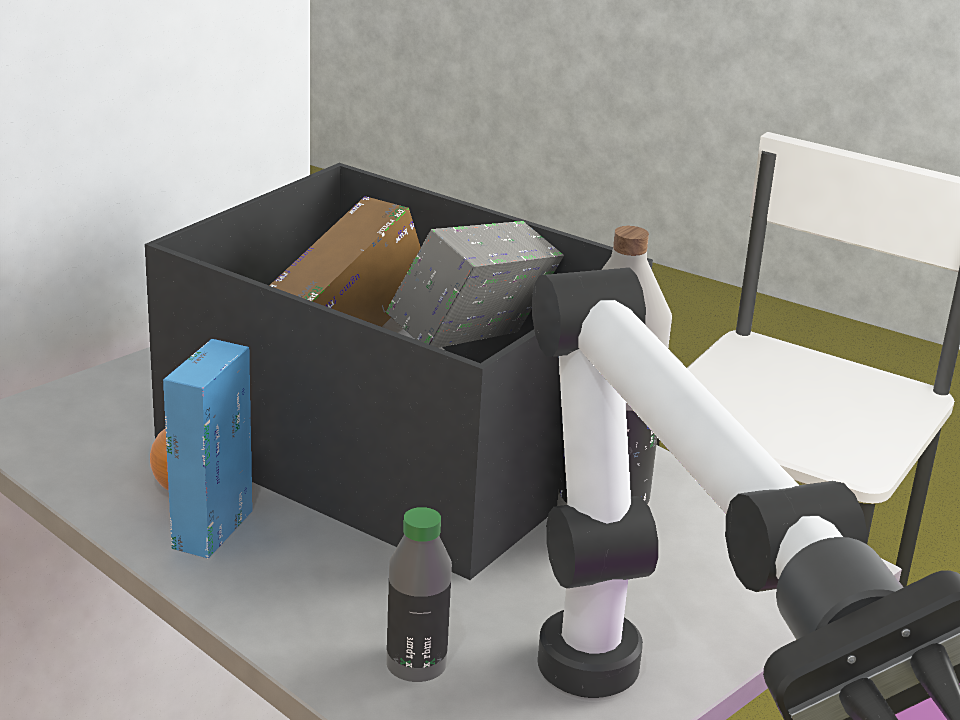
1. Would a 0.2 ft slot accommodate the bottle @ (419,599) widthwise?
Yes.
